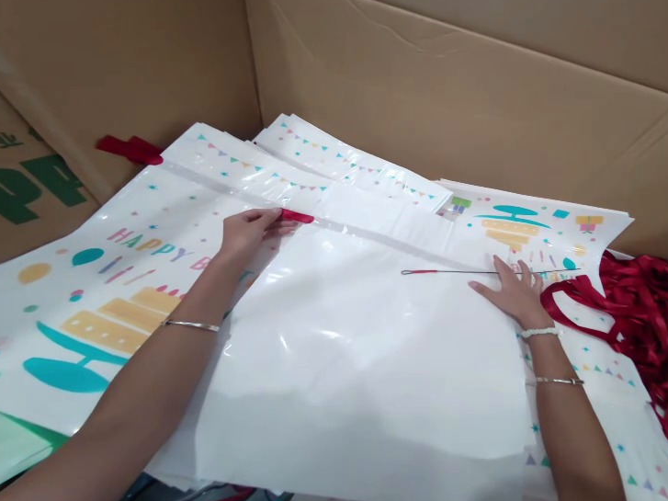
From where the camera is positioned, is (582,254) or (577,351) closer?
(577,351)

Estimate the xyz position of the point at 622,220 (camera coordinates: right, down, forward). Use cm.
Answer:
(55.6, -7.2, 42.0)

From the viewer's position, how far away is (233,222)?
0.501 metres

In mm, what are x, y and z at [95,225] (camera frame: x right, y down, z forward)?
(-340, -56, 572)

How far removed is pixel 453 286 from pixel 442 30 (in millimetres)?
527

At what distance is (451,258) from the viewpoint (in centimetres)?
51.0

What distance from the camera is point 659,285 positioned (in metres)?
0.409

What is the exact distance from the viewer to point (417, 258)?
0.502 meters

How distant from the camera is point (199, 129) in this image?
551mm

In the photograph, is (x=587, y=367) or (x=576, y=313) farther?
(x=576, y=313)

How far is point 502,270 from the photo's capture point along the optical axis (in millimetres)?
474

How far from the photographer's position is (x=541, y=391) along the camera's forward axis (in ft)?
1.083

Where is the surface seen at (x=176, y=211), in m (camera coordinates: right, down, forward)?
(-0.241, -0.089, 0.576)

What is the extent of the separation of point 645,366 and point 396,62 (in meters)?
0.792

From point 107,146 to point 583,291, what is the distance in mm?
837

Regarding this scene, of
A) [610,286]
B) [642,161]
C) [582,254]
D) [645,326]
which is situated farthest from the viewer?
[582,254]

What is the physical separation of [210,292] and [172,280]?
0.108 meters

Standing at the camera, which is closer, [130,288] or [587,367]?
[587,367]

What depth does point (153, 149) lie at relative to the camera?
21.19 inches

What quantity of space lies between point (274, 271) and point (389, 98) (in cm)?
44.8

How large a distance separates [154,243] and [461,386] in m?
0.527

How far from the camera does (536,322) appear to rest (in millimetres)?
370

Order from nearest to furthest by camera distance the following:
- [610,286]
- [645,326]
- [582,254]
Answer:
1. [645,326]
2. [610,286]
3. [582,254]
